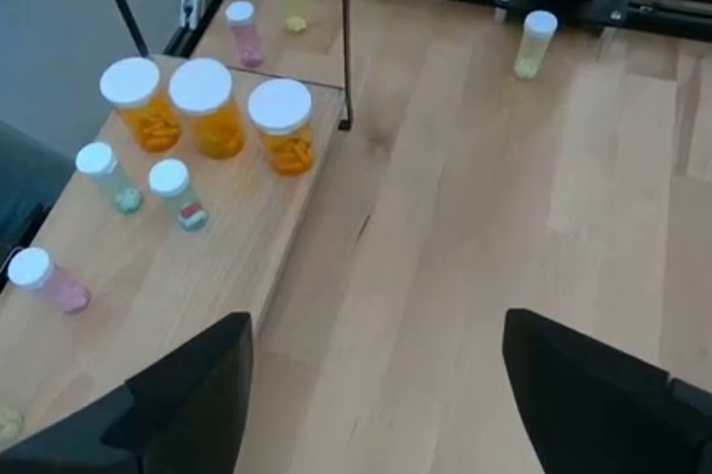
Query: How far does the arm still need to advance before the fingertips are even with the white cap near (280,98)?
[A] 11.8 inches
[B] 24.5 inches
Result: A
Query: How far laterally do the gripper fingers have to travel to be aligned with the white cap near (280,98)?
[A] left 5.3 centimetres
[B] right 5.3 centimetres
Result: A
